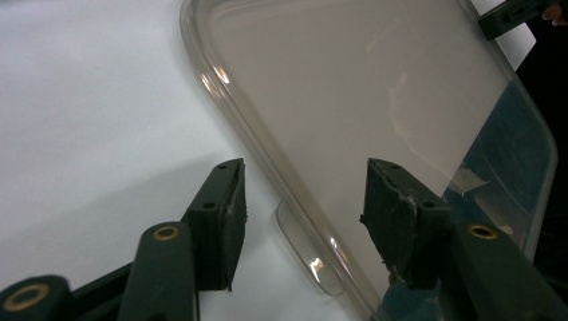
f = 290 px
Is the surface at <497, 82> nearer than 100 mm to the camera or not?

no

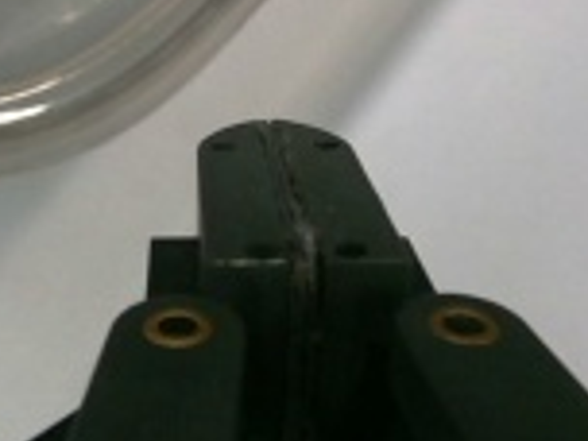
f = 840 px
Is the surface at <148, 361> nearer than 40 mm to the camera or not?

no

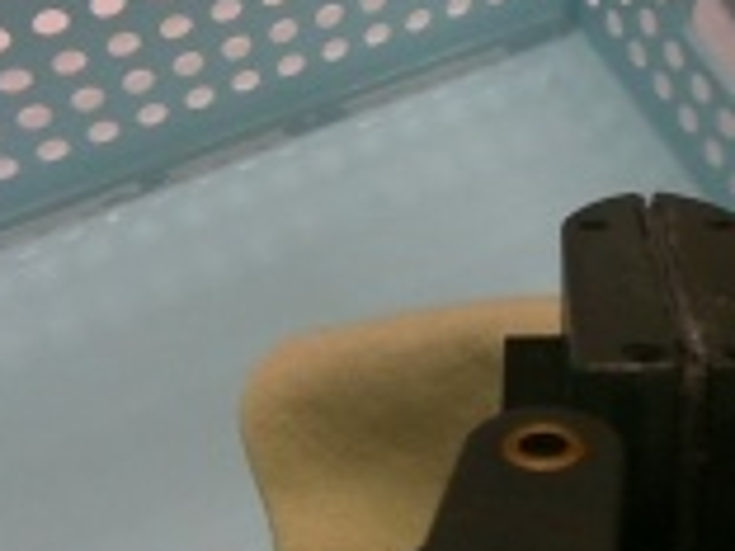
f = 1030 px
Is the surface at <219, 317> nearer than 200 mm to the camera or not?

no

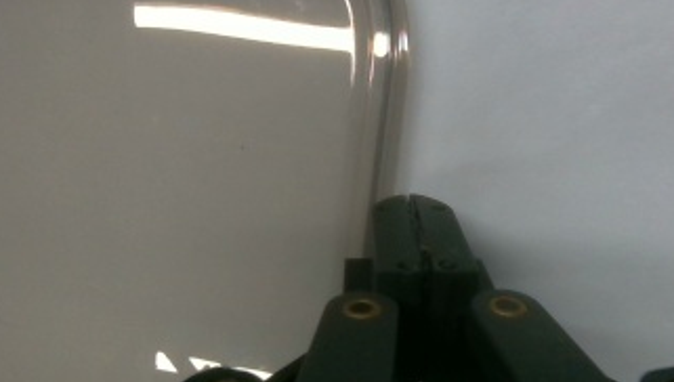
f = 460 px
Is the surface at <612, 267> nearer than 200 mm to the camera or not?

yes

